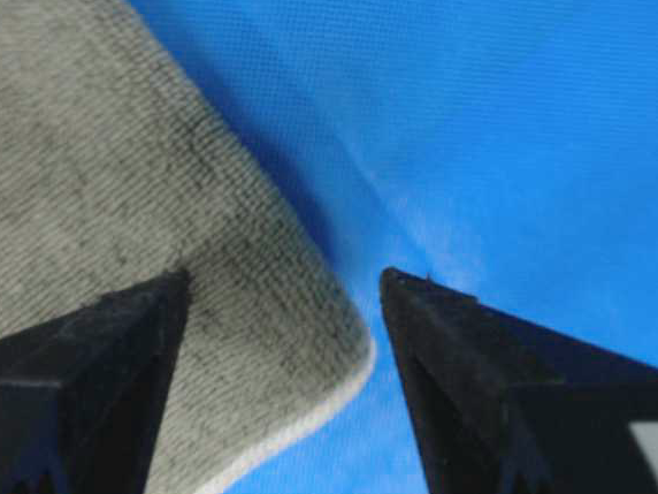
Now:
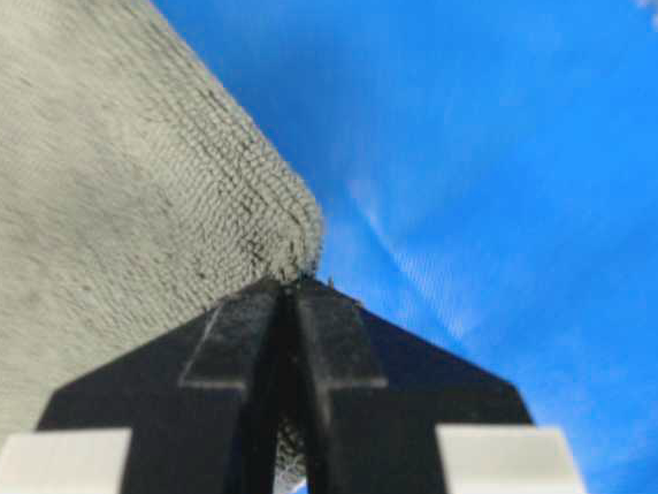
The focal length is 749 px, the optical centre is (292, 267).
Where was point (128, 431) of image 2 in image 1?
on the gripper
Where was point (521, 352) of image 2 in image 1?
hidden
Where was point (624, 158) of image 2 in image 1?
out of view
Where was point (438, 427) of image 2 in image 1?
on the gripper
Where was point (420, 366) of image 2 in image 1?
on the gripper
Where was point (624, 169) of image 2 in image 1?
out of view
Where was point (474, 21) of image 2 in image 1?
out of view
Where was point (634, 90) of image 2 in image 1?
out of view
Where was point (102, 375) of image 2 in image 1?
on the gripper
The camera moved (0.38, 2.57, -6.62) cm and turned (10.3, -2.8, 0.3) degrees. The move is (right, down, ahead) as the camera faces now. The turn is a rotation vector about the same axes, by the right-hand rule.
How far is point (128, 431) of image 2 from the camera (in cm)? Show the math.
Match in image 1: it moves with the camera, so can't triangulate
Depth by eye ≈ 8.0 cm
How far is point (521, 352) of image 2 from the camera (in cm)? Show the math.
Match in image 1: hidden, so can't triangulate
Depth by eye ≈ 26.5 cm
